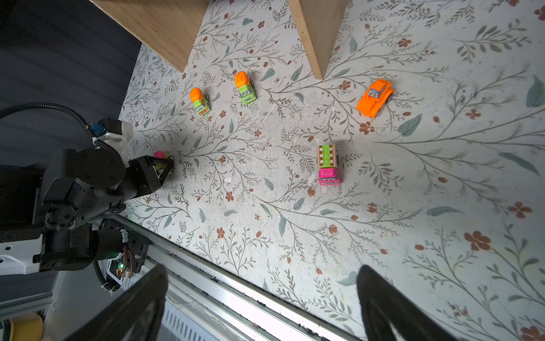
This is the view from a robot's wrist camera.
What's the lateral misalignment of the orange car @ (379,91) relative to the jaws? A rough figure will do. Right 15 cm
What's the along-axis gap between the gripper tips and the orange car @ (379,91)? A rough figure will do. 20 cm
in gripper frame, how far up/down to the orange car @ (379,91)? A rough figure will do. Up 6 cm
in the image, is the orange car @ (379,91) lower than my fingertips No
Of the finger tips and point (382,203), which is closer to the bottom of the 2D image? The finger tips
